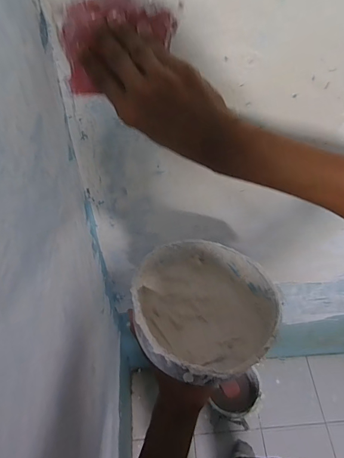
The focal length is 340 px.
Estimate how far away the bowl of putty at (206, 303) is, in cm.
44.6
